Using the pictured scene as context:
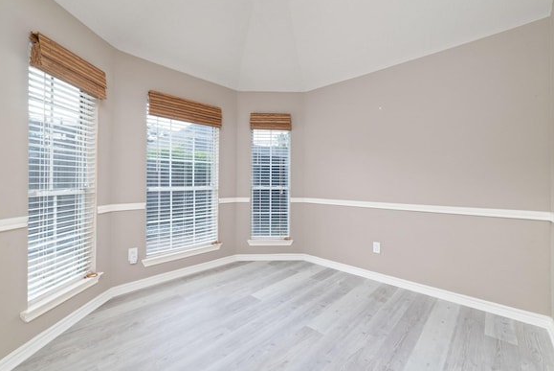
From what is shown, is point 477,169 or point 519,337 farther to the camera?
point 477,169

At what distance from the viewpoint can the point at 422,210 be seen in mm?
2426

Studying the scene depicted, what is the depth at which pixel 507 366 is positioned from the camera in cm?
143

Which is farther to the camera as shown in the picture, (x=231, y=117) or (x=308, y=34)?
(x=231, y=117)

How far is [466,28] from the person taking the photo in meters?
2.08

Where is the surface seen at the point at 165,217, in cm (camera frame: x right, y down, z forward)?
(-126, 36, 280)

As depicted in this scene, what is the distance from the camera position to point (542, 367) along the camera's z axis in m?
1.42

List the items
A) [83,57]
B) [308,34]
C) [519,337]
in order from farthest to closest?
[308,34] → [83,57] → [519,337]

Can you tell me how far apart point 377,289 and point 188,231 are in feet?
7.44

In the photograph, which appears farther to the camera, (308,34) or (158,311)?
(308,34)

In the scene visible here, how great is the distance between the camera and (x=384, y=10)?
7.33ft

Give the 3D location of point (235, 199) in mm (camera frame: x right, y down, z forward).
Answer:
(-569, 203, 3441)

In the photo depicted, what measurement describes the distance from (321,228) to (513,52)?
8.42 feet

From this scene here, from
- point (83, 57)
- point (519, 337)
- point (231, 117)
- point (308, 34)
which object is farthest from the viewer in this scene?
point (231, 117)

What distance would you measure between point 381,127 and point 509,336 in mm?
2101

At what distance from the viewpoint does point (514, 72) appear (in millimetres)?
1926

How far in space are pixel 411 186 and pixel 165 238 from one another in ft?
9.11

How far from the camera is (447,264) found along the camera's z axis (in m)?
2.27

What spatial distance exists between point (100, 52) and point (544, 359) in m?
4.09

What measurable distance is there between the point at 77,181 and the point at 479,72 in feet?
11.9

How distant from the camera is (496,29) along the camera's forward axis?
1.99m

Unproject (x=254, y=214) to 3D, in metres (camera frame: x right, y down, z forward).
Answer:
(-0.30, 0.41, 3.47)

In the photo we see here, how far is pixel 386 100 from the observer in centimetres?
267
